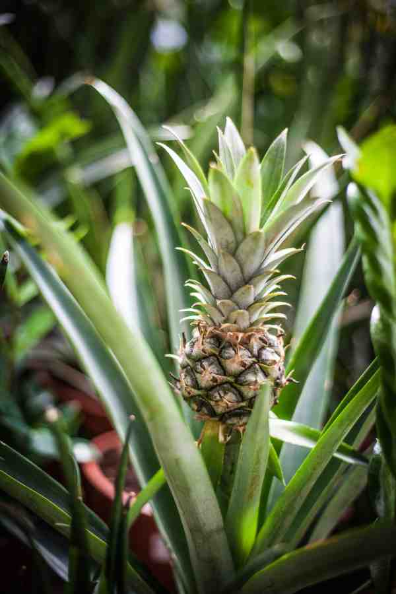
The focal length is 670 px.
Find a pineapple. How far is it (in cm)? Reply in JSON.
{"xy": [240, 276], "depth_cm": 46.1}
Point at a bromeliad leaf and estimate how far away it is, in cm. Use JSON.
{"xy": [249, 480], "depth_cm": 44.3}
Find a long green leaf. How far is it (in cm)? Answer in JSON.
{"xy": [308, 306], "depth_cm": 57.9}
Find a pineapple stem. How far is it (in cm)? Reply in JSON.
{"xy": [228, 470], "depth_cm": 48.4}
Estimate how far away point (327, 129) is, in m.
0.83
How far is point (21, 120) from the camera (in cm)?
85.4
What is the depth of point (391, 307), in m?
0.39
